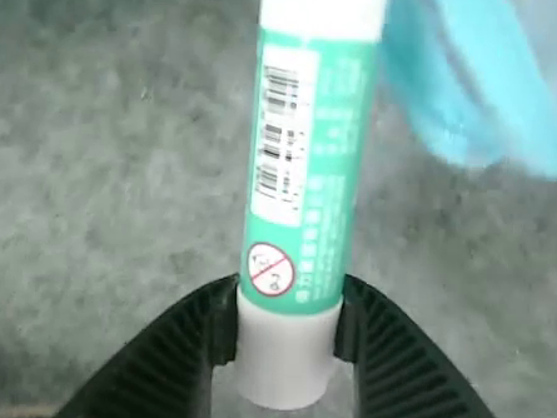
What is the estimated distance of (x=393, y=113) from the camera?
0.176 m

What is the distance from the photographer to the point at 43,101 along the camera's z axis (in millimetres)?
180

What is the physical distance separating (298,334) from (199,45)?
0.314 ft

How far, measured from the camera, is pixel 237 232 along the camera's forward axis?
0.191 meters

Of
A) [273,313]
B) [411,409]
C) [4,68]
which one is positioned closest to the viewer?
[411,409]

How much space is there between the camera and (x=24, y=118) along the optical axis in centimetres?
18.2

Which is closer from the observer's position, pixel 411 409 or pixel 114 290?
pixel 411 409

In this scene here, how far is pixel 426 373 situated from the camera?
9.9 cm

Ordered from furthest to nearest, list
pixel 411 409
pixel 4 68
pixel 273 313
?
pixel 4 68
pixel 273 313
pixel 411 409

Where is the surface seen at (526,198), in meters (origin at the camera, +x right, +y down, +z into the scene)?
(0.083, -0.004, 0.184)

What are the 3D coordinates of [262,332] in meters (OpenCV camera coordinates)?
(-0.003, 0.026, 0.122)

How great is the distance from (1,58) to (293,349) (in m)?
0.126

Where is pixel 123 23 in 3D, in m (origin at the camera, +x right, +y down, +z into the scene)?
(-0.046, -0.055, 0.171)

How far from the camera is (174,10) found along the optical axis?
6.66 inches

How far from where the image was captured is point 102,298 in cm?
20.1

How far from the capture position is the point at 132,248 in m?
0.194

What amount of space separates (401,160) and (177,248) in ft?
0.264

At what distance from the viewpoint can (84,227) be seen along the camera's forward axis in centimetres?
19.3

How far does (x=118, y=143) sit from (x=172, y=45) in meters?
0.036

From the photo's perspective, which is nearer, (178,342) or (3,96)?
(178,342)

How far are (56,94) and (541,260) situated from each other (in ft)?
0.552

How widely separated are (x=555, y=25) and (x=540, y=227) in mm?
66
